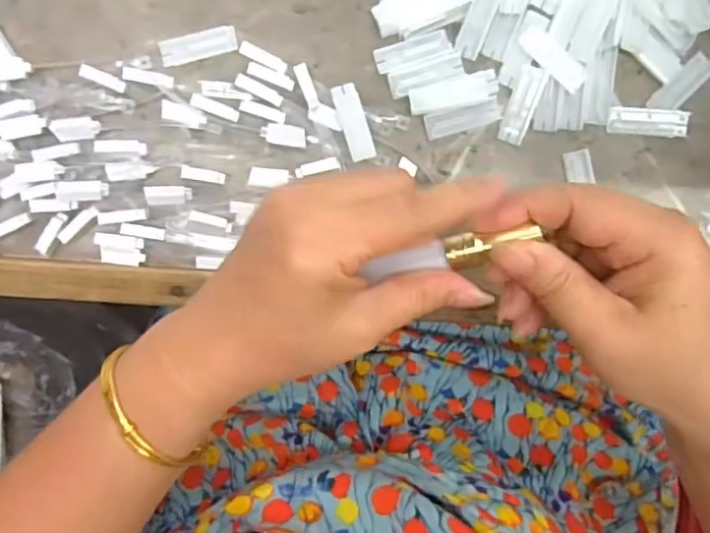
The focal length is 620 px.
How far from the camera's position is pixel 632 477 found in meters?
0.384

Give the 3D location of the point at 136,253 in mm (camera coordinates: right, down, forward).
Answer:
(-120, -7, 341)

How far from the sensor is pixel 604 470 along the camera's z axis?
384 millimetres

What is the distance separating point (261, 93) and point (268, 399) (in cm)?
19.0

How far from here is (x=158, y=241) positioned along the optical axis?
347mm

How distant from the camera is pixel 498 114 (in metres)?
0.344

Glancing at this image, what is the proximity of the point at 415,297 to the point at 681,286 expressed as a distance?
0.097 meters

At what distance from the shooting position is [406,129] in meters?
0.344

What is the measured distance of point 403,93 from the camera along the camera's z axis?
34.1 centimetres

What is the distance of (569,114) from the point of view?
344mm

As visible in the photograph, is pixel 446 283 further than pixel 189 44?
No

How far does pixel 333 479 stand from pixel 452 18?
0.245 m

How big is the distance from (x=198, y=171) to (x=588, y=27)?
0.733 ft

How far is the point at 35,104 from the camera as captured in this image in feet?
1.085

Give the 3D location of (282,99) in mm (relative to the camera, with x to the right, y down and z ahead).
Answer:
(-39, -90, 334)

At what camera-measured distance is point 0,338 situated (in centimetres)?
54.4

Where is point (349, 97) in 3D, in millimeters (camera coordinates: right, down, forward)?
(-3, -91, 335)

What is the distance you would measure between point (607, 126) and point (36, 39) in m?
0.315

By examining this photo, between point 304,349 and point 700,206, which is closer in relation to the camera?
point 304,349

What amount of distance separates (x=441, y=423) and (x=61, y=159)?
26.4cm

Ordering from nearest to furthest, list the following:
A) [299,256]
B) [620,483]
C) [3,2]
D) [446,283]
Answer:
[299,256] → [446,283] → [3,2] → [620,483]

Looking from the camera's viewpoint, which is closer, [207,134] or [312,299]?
[312,299]

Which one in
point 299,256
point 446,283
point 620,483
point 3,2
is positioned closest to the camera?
point 299,256
